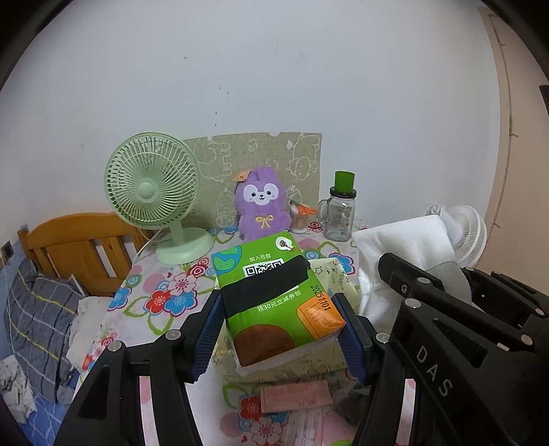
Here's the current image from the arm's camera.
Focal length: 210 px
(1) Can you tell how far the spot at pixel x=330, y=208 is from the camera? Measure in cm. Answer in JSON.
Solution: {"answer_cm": 54.1}
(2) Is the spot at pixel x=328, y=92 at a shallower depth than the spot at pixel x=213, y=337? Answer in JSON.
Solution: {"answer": false}
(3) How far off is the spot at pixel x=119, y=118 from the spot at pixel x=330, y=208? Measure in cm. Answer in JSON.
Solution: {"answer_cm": 69.2}
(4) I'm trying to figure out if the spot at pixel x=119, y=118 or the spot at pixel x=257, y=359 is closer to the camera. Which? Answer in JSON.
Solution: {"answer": "spot at pixel x=257, y=359"}
